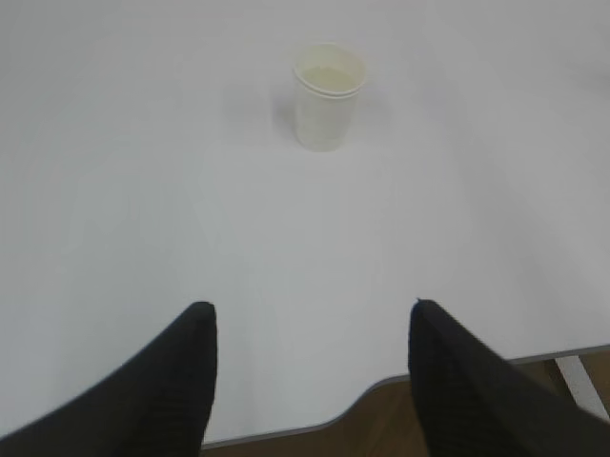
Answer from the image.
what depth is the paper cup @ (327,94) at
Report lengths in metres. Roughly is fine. 0.42 metres
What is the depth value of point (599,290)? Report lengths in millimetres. 405 millimetres
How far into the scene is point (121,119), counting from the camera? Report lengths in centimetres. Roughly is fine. 48 centimetres
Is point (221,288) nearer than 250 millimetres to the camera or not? No
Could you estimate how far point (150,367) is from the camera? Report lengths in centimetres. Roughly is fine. 9 centimetres
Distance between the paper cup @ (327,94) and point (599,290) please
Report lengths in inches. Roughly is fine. 11 inches
